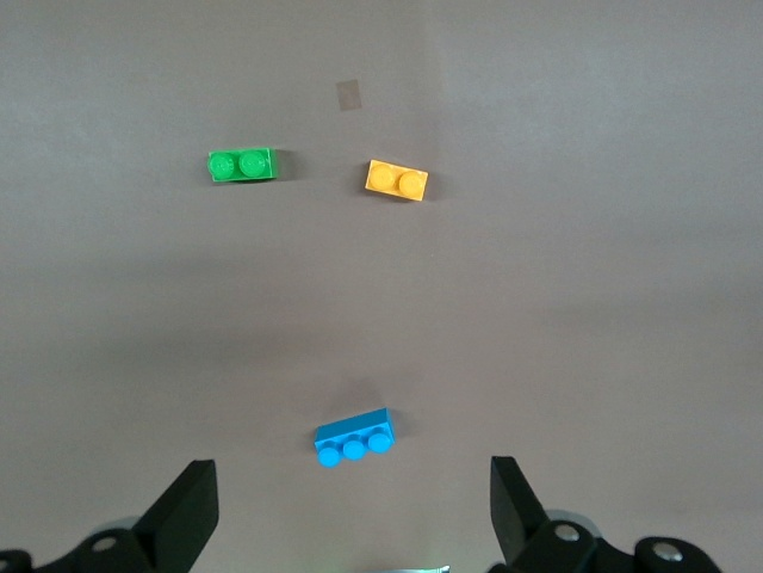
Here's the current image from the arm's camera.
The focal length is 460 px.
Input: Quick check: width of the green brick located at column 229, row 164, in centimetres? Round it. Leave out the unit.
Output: 3
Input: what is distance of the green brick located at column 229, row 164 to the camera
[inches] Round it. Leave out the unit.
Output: 18
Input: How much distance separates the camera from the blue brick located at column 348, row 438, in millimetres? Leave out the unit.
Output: 564
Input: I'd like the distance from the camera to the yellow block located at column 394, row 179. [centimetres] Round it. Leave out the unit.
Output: 48
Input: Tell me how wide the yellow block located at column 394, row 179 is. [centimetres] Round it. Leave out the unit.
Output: 3
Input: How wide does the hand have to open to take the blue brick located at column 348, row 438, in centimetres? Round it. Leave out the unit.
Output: 5
